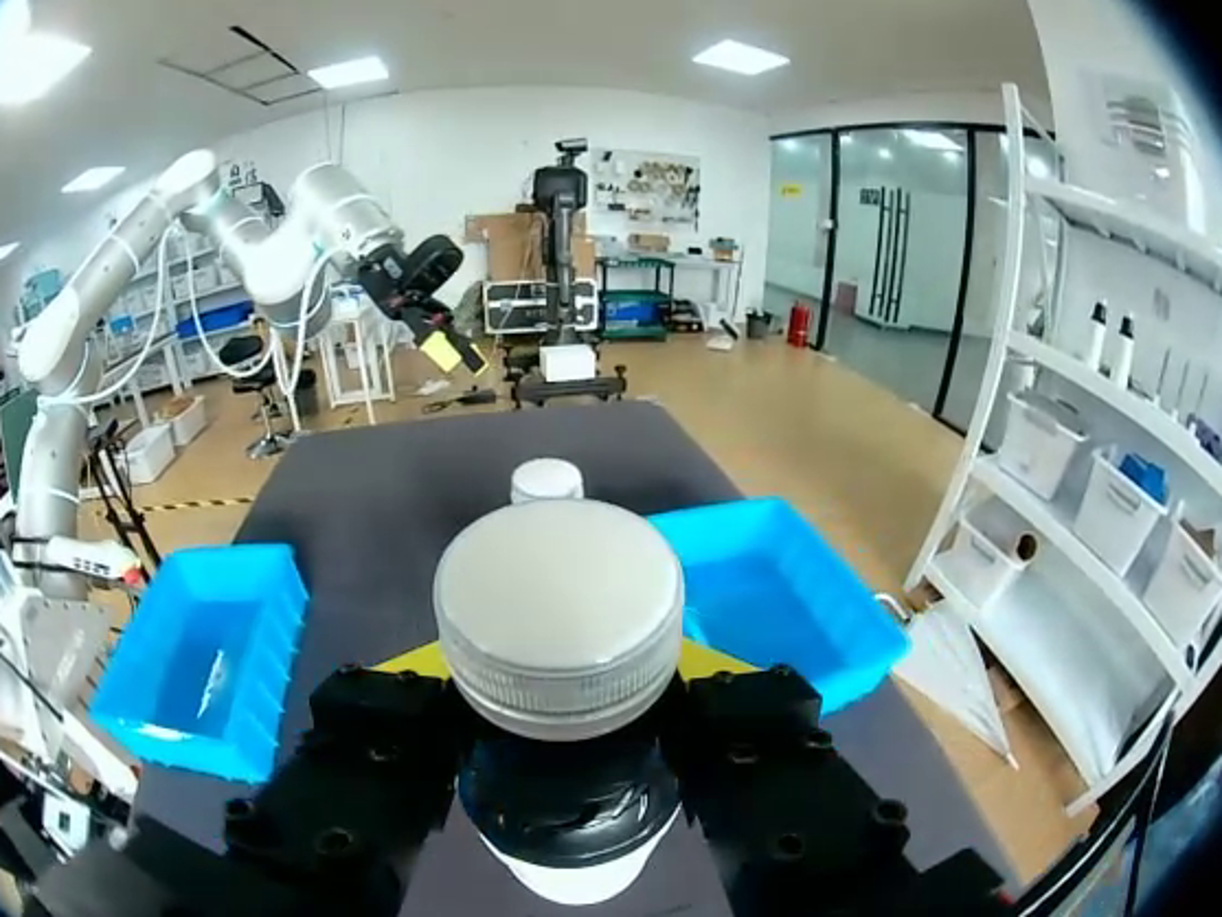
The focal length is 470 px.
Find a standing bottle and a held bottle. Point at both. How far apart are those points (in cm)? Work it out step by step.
Standing bottle: pixel (549, 479), depth: about 25.5 cm
Held bottle: pixel (562, 617), depth: about 7.1 cm
Offset across the image: about 2.5 cm
Depth offset = 25.5 - 7.1 = 18.4 cm
Straight-line distance = sqrt(offset across the image^2 + depth offset^2) = sqrt(2.5^2 + 18.4^2) = 18.6 cm
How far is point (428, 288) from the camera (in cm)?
48.9
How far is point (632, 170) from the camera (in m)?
3.76
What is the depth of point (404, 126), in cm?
306.5
